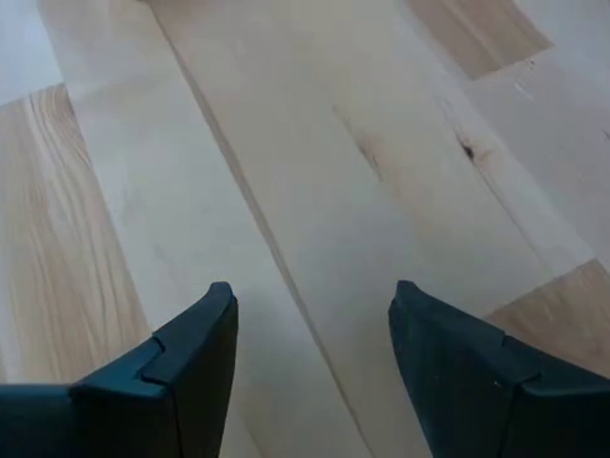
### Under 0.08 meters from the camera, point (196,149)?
no

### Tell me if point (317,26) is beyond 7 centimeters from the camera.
yes

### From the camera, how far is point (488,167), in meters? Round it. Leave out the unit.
0.15

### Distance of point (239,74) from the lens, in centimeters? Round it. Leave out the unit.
16

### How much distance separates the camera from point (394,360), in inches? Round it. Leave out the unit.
5

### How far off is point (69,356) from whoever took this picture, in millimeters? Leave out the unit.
117

